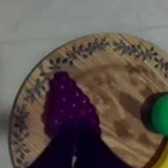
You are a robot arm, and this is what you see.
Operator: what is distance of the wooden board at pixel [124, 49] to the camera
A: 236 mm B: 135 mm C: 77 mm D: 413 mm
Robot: D: 413 mm
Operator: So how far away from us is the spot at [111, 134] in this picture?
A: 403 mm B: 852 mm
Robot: A: 403 mm
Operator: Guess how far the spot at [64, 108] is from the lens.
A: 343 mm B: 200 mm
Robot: A: 343 mm
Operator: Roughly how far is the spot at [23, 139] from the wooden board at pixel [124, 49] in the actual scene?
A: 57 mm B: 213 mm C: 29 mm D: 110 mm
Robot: B: 213 mm
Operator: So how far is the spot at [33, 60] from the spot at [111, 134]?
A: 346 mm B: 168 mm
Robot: B: 168 mm
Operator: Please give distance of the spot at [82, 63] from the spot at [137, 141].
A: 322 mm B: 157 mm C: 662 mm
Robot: B: 157 mm
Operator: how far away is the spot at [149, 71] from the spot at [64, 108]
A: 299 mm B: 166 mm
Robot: B: 166 mm
